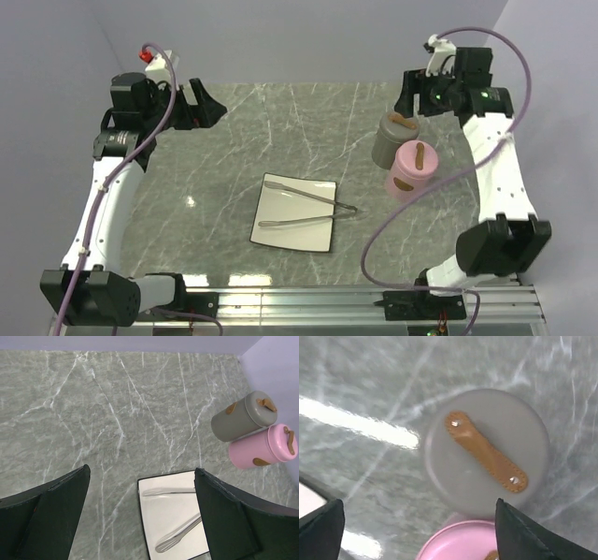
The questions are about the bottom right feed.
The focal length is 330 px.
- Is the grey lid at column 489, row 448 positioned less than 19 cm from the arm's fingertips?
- Yes.
